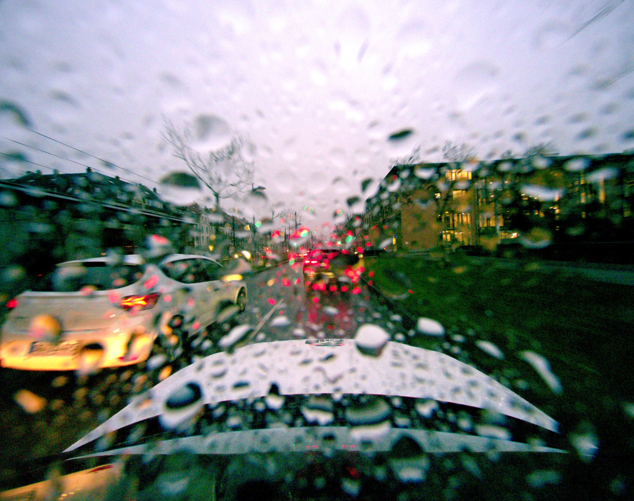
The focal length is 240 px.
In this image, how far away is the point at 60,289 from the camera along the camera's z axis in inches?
85.4

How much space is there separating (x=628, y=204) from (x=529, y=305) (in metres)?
15.5

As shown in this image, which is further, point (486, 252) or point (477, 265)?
point (486, 252)

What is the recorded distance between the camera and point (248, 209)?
59.4 ft

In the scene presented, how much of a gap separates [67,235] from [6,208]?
3.33ft

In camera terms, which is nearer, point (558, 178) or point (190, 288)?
point (190, 288)

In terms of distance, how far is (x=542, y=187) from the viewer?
19.0 metres

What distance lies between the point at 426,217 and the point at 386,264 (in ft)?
83.4

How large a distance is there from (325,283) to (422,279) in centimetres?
361

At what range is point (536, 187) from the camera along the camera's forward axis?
19.5 meters

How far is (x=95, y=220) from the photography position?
5432 mm

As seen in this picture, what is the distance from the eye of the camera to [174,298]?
10.5ft

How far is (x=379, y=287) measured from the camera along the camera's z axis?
8.17 m

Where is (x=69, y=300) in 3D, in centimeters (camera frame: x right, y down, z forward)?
(-230, 46, 217)

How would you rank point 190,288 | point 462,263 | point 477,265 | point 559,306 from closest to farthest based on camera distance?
point 190,288 → point 559,306 → point 477,265 → point 462,263

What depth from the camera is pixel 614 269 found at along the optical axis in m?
8.04

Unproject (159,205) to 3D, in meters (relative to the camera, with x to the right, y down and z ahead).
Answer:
(-37.01, -9.81, 54.16)

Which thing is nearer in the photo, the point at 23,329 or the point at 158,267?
the point at 23,329

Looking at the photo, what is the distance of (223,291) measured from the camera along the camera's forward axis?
4482 millimetres

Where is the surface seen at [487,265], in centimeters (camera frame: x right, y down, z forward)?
(740, 74, 1056)

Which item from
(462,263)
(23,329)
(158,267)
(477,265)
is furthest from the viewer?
(462,263)

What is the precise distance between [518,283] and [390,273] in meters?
5.30

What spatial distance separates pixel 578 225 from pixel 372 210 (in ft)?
53.3
